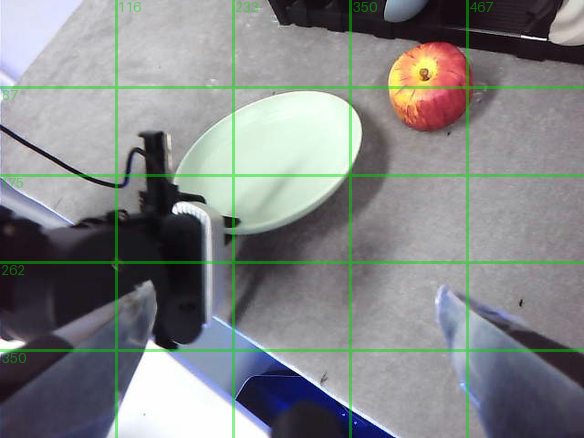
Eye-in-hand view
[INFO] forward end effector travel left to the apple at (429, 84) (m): 0.245
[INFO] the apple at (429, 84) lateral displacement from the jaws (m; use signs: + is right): 0.109
